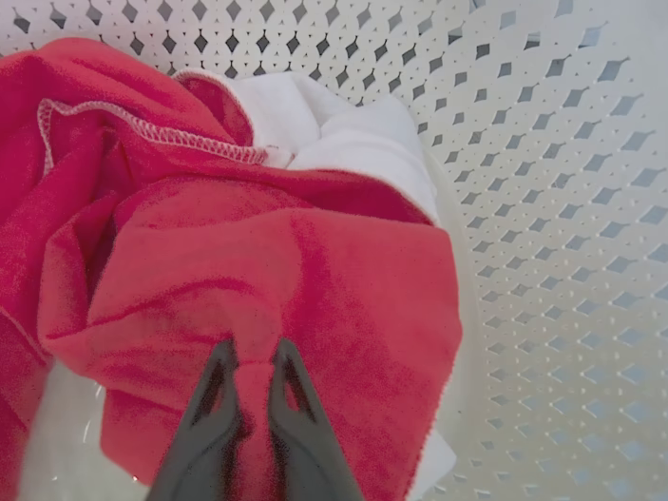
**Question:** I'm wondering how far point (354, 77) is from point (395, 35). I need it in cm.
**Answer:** 2.7 cm.

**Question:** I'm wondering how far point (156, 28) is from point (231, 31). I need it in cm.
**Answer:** 3.1 cm.

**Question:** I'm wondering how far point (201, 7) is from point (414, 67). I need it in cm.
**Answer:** 8.7 cm.

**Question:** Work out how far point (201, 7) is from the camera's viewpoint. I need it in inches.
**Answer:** 7.4 in.

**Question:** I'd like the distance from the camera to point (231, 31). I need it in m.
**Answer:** 0.200 m.

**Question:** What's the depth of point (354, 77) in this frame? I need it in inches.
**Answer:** 8.3 in.

